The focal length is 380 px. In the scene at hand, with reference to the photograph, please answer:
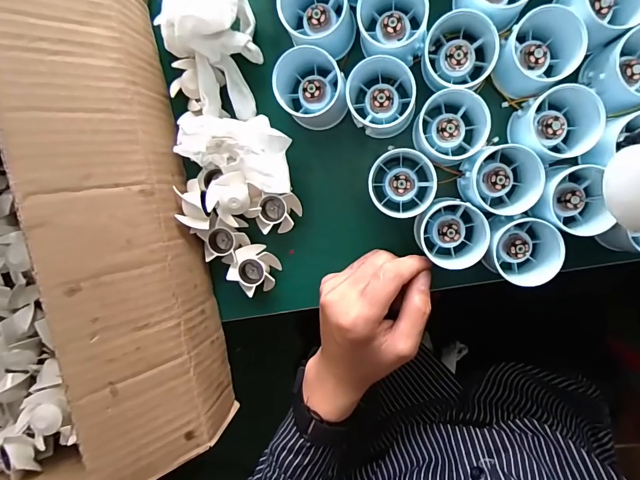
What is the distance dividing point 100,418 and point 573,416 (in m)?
0.513

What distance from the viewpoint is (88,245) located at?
0.277 m

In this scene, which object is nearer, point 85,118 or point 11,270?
point 85,118

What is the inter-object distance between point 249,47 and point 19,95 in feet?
0.514

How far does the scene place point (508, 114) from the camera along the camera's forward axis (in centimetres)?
30.5

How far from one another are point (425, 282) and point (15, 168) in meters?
0.284

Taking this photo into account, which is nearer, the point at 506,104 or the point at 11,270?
the point at 506,104

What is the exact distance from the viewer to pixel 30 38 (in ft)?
0.866

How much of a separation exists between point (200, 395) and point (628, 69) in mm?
418

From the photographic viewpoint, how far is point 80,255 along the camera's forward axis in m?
0.276

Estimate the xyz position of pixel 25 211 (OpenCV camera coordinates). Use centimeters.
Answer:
(-18.0, -1.8, 25.8)

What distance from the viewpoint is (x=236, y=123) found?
33.0cm

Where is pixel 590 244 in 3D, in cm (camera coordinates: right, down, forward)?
(23.3, 0.4, 30.6)

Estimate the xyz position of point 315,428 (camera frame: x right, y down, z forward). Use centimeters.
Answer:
(-0.2, 16.2, 33.7)

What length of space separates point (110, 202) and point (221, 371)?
175mm

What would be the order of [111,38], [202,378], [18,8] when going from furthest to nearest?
[202,378]
[111,38]
[18,8]

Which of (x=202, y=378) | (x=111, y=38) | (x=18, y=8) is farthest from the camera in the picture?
(x=202, y=378)

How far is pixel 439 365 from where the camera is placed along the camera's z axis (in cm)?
48.5

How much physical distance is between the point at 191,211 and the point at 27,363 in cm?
19.9

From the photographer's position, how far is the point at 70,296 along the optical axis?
0.891ft

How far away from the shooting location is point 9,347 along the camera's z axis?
0.348 meters

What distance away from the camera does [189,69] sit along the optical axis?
0.337m

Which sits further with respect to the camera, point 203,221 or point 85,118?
point 203,221
